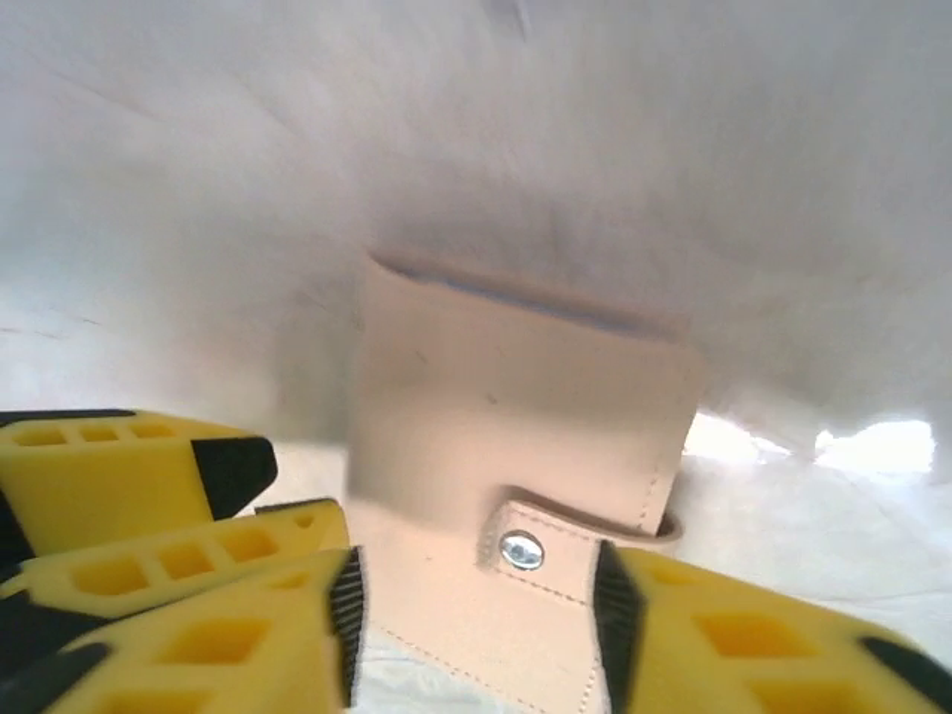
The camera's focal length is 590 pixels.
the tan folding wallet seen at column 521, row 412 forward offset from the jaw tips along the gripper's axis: 0.04 m
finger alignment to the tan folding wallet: right: 0.01 m and up: 0.01 m
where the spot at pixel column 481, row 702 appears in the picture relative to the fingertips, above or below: below
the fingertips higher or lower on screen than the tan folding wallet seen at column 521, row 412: lower
